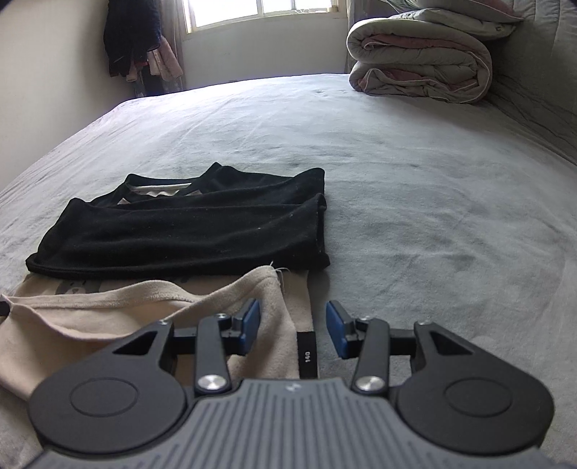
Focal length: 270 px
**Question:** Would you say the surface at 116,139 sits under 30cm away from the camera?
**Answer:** No

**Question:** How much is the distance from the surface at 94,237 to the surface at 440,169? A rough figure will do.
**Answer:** Approx. 47cm

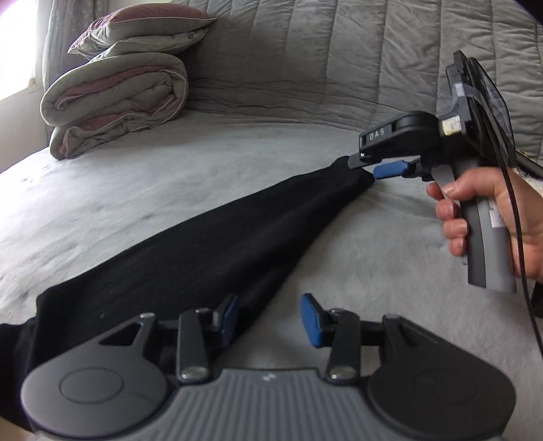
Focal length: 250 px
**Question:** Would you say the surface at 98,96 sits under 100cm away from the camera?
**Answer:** Yes

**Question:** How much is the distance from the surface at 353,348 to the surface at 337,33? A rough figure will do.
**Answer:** Approx. 70cm

